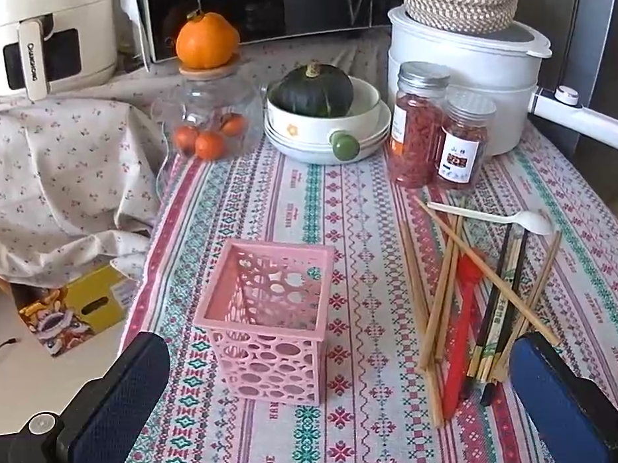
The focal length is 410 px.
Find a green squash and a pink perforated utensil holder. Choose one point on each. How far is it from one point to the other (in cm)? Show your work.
Green squash: at (319, 90), depth ≈ 49.4 cm
Pink perforated utensil holder: at (263, 305), depth ≈ 31.4 cm
Difference in the image plane ≈ 23.3 cm
Depth difference = 49.4 − 31.4 = 18.0 cm
Total distance = √(difference in the image plane² + depth difference²) = √(23.3² + 18.0²) = 29.4 cm
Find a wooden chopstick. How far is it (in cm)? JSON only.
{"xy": [506, 291], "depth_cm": 35.8}
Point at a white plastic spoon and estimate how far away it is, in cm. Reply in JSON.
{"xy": [532, 222], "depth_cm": 44.7}
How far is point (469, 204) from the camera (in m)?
0.488
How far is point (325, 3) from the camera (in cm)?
61.1
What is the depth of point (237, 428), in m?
0.264
